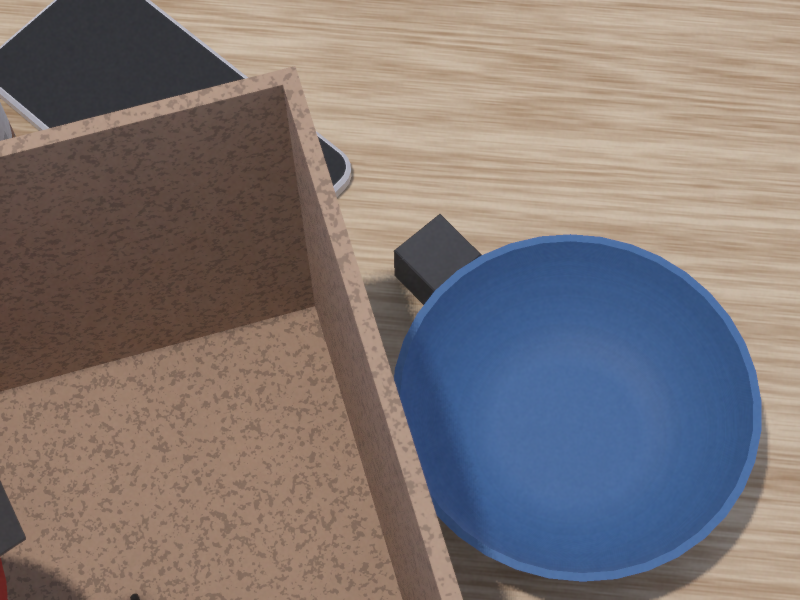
Does the bowl at (579, 407) lie beyond 0.5 meters of the camera?
=> yep
Does the surface at (172, 595) lie beyond 0.3 meters of the camera?
=> yep
Does the cube at (432, 257) lie beyond 1.5 meters of the camera?
=> nope
Does the surface at (703, 443) lie beyond 0.9 meters of the camera?
=> nope
Does the surface at (306, 212) lie beyond 0.8 meters of the camera?
=> nope
